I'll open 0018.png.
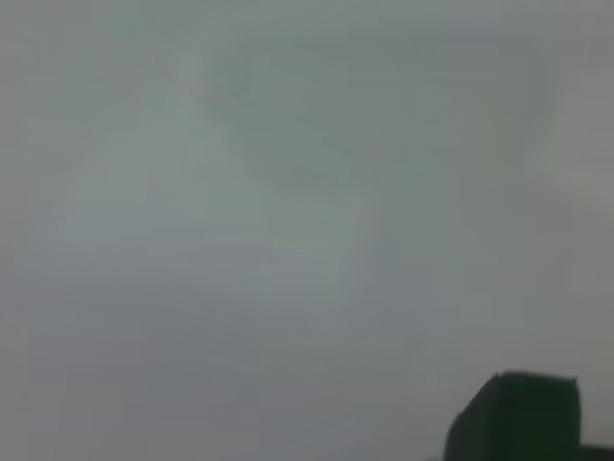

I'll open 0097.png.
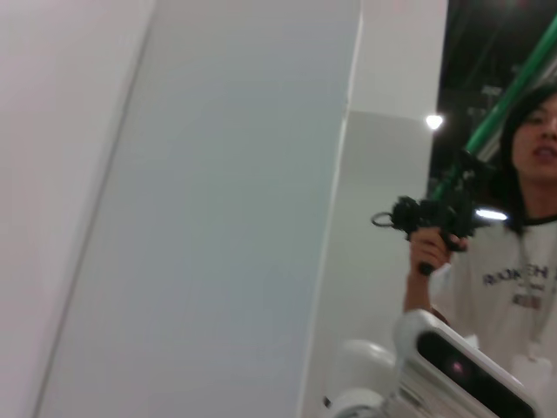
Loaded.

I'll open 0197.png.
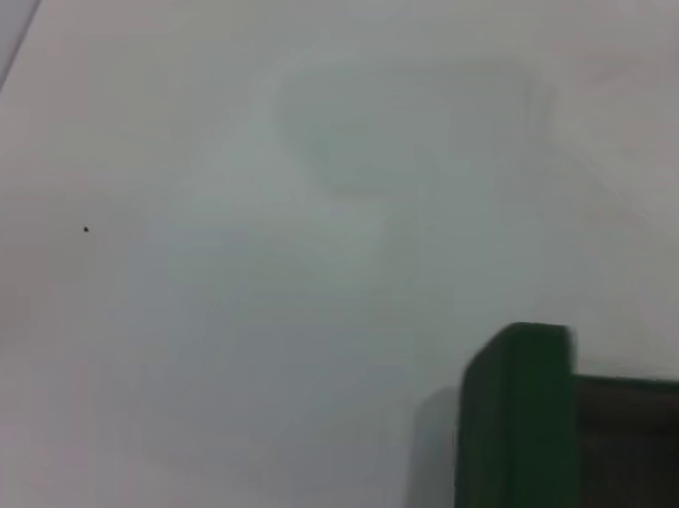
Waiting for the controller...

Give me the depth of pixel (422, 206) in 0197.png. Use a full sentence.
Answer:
Looking through the camera, pixel (422, 206) in 0197.png is about 0.298 meters away.
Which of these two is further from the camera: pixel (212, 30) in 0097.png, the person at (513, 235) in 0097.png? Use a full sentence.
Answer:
Comparing how far pixel (212, 30) in 0097.png and the person at (513, 235) in 0097.png are from the camera, the farther is the person at (513, 235) in 0097.png.
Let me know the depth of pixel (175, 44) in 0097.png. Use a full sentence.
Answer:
Pixel (175, 44) in 0097.png is at a depth of 0.951 meters.
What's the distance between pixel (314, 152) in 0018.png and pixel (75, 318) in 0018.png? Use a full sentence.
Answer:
Going straight from pixel (314, 152) in 0018.png to pixel (75, 318) in 0018.png covers 0.090 meters.
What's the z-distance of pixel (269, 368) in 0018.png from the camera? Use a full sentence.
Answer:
By my estimate, pixel (269, 368) in 0018.png is 0.331 meters from the camera.
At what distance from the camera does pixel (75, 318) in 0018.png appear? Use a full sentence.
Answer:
Pixel (75, 318) in 0018.png appears at a camera distance of 0.350 meters.
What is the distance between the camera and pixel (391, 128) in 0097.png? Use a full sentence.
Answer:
The camera is separated from pixel (391, 128) in 0097.png by 2.011 meters.
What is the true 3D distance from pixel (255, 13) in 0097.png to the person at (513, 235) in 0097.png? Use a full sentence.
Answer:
The direct distance between pixel (255, 13) in 0097.png and the person at (513, 235) in 0097.png works out to 0.705 meters.
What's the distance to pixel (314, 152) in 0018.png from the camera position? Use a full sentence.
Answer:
Along the camera's viewing axis, pixel (314, 152) in 0018.png is 0.355 meters out.
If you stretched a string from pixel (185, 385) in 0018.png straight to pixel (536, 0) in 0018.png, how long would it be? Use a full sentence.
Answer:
The vector from pixel (185, 385) in 0018.png to pixel (536, 0) in 0018.png has a length of 0.162 meters.
